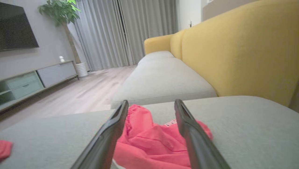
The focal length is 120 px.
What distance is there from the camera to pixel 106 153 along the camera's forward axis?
65 mm

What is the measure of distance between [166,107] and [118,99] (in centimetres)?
30.7

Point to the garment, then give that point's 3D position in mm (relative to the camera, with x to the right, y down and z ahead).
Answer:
[151, 141], at (4, 74, 180)

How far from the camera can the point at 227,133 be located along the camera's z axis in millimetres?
242

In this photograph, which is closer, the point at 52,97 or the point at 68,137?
the point at 68,137

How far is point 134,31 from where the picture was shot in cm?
330.4

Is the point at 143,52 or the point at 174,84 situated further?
the point at 143,52

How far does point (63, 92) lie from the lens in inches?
80.96

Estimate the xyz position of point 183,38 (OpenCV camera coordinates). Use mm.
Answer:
(395, -649, 1345)

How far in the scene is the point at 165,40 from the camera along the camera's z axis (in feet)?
8.266

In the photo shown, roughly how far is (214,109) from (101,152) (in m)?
0.352

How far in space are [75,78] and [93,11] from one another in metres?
1.945

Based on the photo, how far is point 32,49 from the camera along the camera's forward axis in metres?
2.104

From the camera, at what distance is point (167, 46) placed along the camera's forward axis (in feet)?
8.403

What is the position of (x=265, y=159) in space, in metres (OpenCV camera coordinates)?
(0.193, 0.110, 0.180)

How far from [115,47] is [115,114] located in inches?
150.37

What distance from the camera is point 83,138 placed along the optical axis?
29.3cm

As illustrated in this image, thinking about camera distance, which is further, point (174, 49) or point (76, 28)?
point (76, 28)
